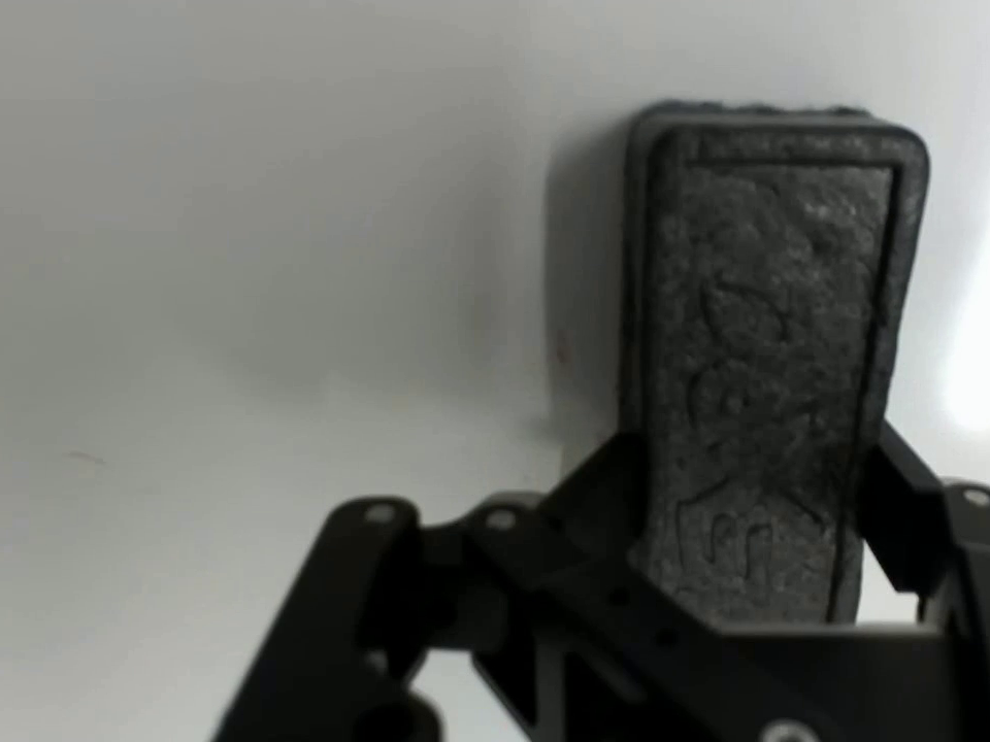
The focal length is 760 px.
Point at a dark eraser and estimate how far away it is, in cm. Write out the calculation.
Position in the image: (776, 194)
Endpoints: (623, 361), (891, 370)
Size in the image = √((891 − 623)² + (370 − 361)²) = 268 px
Actual size ≈ 5.0 cm
Distance from the camera = focal length × actual size ÷ size in the image = 760 × 5.0 ÷ 268 = 14.2 cm
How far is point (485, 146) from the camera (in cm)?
15.3
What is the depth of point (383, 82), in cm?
14.8
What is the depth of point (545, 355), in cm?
17.1
